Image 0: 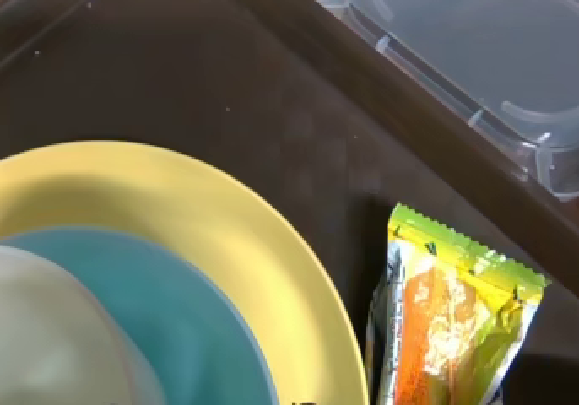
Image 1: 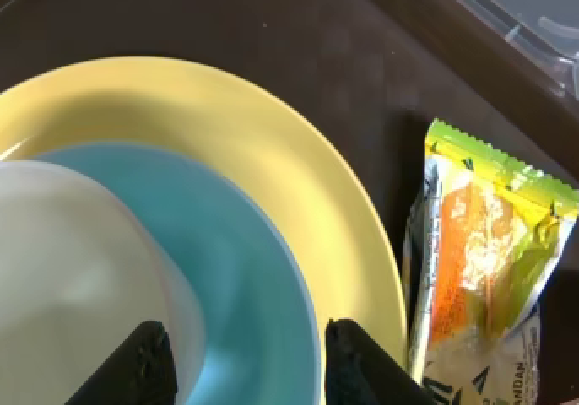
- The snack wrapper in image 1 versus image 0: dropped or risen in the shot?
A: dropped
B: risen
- B
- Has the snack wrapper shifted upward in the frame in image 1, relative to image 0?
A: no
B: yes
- B
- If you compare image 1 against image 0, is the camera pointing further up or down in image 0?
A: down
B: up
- B
